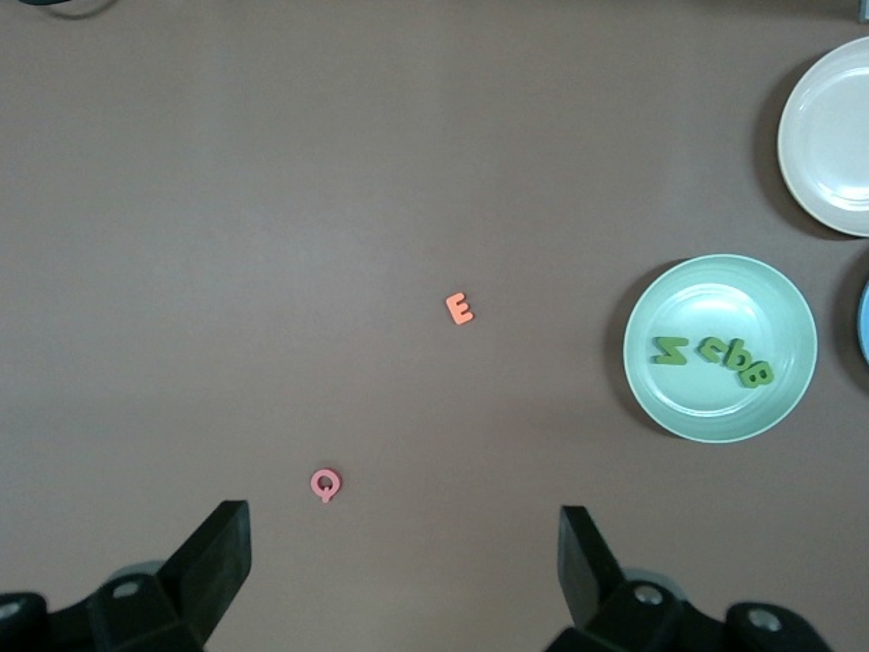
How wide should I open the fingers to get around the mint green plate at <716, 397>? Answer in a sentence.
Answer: For the mint green plate at <716, 397>, the width is 19.7 centimetres.
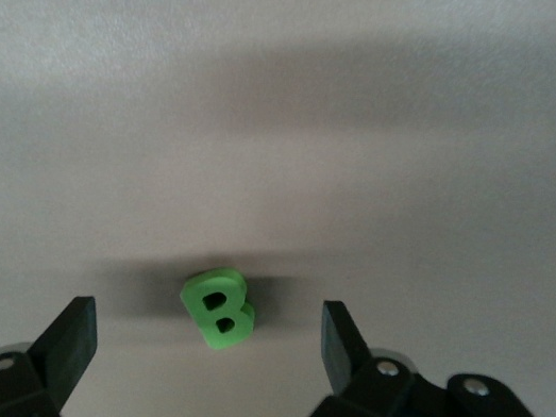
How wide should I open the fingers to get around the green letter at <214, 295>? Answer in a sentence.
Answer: For the green letter at <214, 295>, the width is 2.3 centimetres.
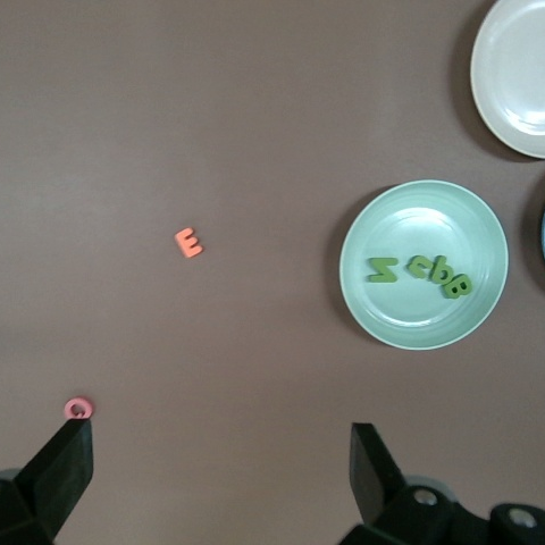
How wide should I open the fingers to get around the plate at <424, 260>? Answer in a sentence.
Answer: For the plate at <424, 260>, the width is 19.7 centimetres.
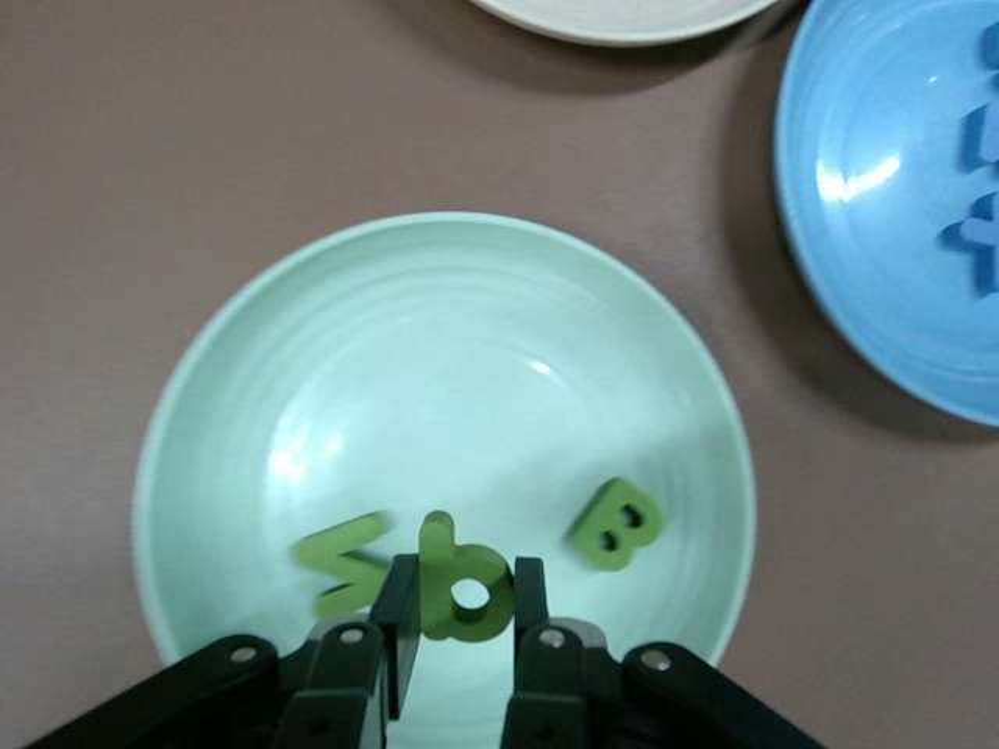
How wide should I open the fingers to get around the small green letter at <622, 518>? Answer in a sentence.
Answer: For the small green letter at <622, 518>, the width is 2.4 centimetres.
